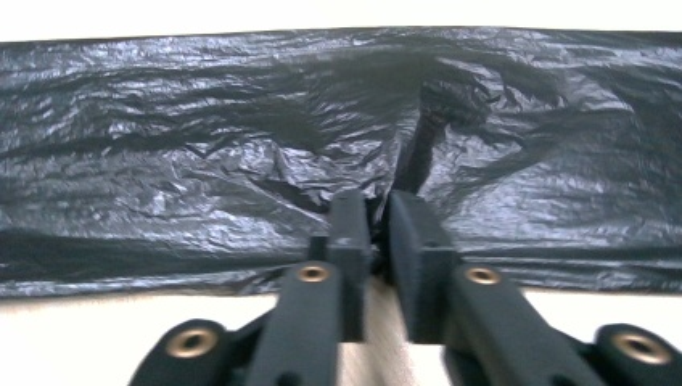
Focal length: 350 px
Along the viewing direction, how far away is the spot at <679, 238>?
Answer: ~12.4 cm
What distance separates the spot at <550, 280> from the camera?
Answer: ~11.6 cm
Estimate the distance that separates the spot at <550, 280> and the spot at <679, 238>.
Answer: ~5.3 cm
